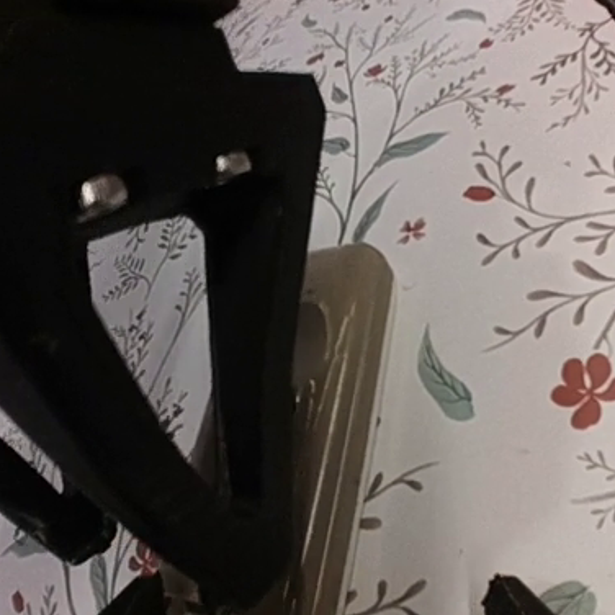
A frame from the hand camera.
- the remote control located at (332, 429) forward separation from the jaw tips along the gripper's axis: 43 mm
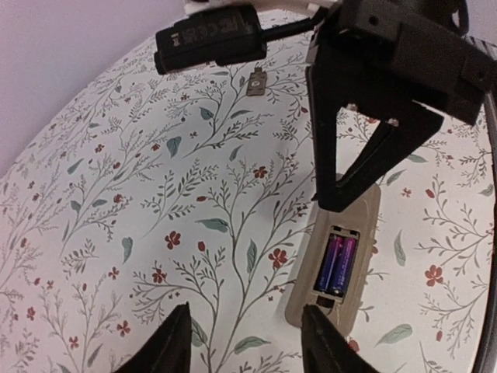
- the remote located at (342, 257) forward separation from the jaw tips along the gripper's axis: 71 mm
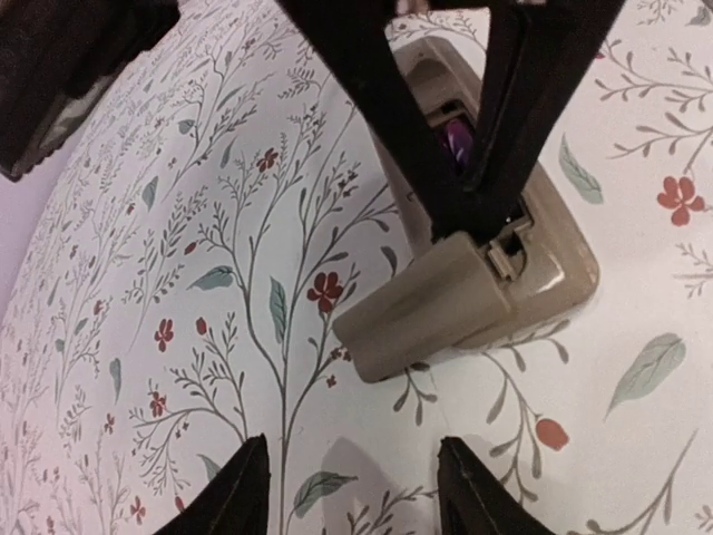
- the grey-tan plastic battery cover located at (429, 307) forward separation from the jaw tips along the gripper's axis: 21 mm
